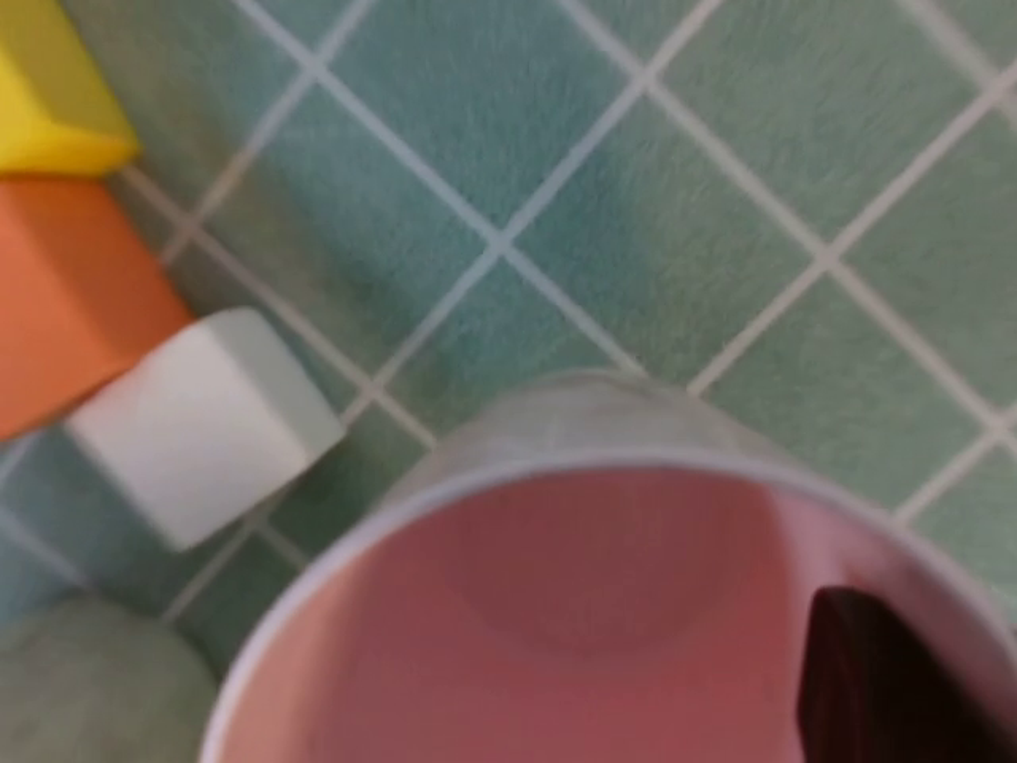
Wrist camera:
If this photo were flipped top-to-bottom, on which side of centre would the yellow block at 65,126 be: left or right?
left
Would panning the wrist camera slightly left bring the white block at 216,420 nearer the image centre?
yes
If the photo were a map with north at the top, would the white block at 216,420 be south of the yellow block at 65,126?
yes
